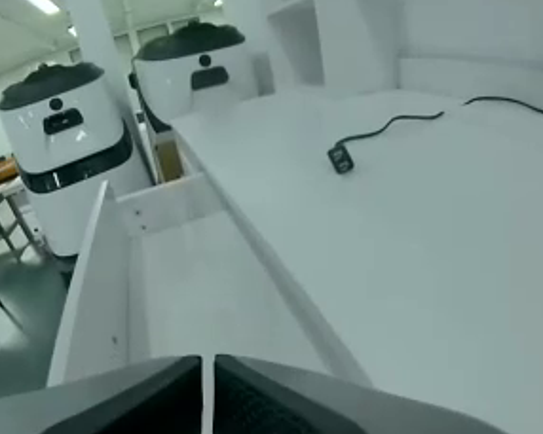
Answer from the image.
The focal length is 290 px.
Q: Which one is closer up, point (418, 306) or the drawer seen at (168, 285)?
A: point (418, 306)
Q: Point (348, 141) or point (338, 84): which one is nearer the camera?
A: point (348, 141)
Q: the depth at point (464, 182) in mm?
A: 259 millimeters
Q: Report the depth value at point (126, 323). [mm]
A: 297 millimeters
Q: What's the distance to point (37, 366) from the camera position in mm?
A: 874 millimeters
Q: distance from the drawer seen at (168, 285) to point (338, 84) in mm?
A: 574 millimeters
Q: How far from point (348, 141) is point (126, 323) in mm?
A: 367 millimeters
